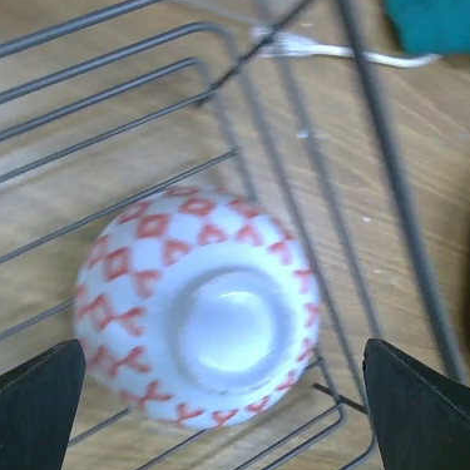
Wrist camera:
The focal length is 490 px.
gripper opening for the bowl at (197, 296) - 10 cm
